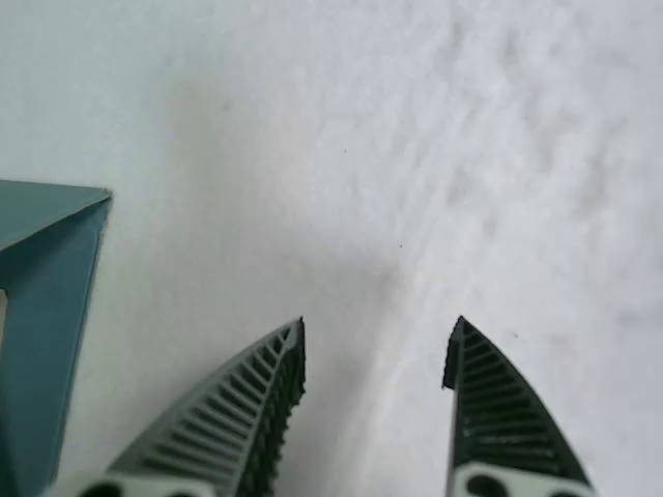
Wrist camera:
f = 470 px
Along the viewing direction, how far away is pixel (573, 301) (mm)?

138 millimetres

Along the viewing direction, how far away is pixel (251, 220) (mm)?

159 millimetres

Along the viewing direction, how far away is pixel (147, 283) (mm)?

163 millimetres

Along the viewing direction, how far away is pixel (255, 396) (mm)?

98 millimetres

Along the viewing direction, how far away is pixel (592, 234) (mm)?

138 millimetres

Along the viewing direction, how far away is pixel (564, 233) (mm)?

140 millimetres

